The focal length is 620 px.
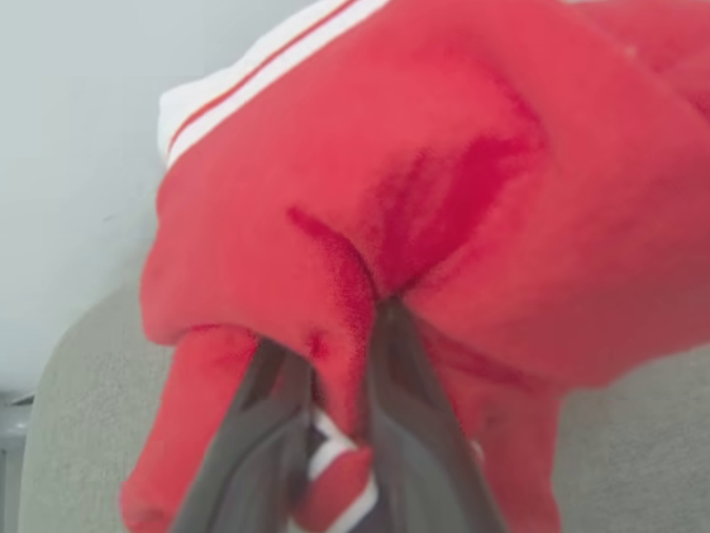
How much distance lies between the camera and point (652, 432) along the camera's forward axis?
24.0 centimetres

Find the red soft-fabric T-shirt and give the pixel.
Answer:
(519, 175)

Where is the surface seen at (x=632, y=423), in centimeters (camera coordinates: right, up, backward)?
(10.9, -6.2, -24.3)

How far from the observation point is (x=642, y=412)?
0.802 feet

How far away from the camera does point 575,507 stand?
23.6 centimetres

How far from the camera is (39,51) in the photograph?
0.437 meters

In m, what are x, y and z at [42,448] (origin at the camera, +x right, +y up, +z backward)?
(-0.185, -0.108, -0.364)

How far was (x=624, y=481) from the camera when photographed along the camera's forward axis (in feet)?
0.769

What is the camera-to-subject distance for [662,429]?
9.40 inches

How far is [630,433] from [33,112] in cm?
46.8

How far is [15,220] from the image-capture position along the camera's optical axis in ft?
1.851

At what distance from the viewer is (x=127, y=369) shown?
1.168ft
